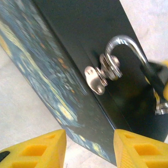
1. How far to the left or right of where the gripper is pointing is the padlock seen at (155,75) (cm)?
Something like 4.4 cm to the right.
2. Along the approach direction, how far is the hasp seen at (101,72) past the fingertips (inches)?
Still 1.5 in.
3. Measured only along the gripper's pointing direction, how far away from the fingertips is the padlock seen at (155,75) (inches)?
Estimated 0.7 in.
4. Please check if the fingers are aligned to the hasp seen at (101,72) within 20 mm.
no
